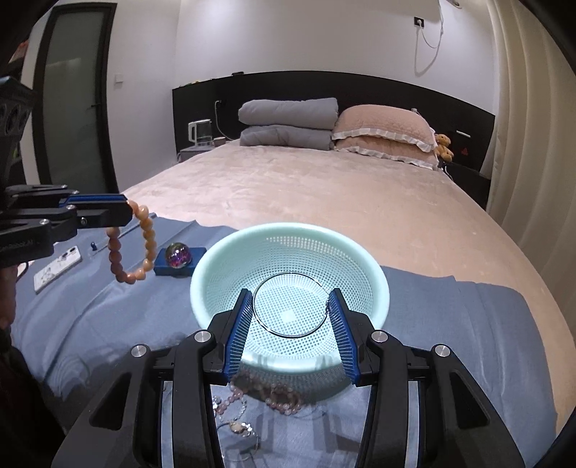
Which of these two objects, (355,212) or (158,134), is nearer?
(355,212)

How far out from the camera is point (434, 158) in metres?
1.03

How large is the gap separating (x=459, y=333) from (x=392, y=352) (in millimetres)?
273

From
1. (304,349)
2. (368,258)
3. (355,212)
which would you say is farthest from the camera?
(355,212)

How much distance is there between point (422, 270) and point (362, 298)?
6.95 inches

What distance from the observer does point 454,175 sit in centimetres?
113.9

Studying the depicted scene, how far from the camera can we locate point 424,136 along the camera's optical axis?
1.01 metres

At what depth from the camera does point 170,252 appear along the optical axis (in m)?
0.30

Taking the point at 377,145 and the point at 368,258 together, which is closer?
the point at 368,258

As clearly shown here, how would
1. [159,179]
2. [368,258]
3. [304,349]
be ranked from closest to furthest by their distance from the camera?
[304,349], [368,258], [159,179]

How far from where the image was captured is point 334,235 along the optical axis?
0.28m

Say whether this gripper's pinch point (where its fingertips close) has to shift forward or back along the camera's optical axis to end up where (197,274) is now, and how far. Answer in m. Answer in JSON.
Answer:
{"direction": "forward", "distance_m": 0.086}

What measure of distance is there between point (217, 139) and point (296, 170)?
1.05 m

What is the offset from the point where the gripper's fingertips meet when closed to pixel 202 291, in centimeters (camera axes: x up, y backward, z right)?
(-1.5, -7.3, -8.3)

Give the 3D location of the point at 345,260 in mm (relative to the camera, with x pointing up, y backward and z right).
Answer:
(-26, -273, 75)

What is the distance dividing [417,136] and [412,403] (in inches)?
51.63

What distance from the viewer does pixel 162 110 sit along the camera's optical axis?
160.3 cm

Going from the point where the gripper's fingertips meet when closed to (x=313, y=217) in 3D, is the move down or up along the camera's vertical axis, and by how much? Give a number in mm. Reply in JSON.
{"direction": "up", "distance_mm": 84}

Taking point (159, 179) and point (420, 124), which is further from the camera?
point (420, 124)

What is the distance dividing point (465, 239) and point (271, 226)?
48.6cm

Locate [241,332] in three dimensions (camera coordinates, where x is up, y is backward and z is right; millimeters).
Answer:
(-39, -87, -19)

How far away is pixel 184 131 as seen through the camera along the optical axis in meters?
1.79

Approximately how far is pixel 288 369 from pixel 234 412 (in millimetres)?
91

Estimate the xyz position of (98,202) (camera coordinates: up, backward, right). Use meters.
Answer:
(0.023, -0.100, -0.117)

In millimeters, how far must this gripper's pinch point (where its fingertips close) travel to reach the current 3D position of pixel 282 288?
167

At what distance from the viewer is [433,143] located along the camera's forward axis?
1.00 m

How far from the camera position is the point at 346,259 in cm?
27.2
